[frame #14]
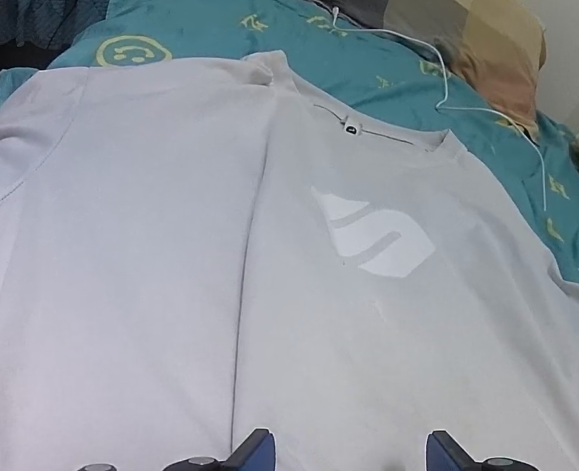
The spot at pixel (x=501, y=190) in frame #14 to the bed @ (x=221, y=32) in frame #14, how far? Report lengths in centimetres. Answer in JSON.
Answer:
{"answer_cm": 36.2}
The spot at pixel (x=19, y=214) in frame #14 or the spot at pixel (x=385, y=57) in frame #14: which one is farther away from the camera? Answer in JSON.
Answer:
{"answer": "spot at pixel (x=385, y=57) in frame #14"}
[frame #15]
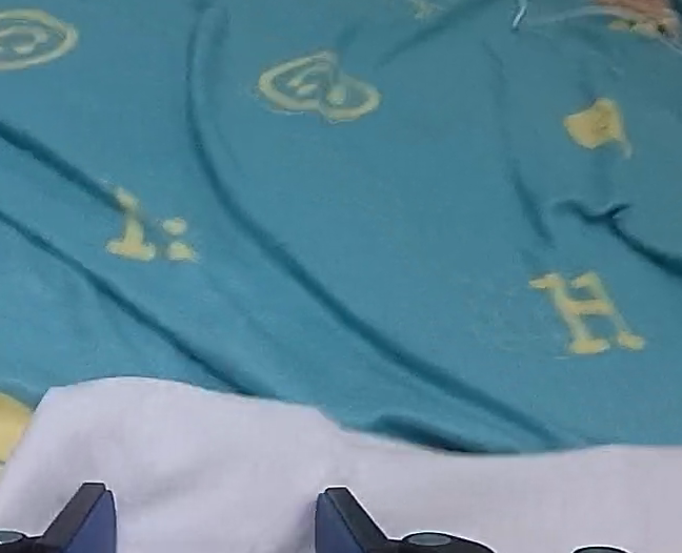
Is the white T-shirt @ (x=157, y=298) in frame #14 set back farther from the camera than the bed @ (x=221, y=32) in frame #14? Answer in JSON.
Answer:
{"answer": false}
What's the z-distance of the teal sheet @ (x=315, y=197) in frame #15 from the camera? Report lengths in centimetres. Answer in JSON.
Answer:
{"answer_cm": 35.2}
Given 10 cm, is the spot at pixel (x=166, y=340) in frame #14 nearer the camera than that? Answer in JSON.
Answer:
{"answer": false}
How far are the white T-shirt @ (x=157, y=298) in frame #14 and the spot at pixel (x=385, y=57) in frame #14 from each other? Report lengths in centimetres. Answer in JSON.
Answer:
{"answer_cm": 61.5}
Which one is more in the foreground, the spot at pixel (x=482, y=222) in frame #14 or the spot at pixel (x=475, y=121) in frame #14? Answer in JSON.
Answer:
{"answer": "spot at pixel (x=482, y=222) in frame #14"}
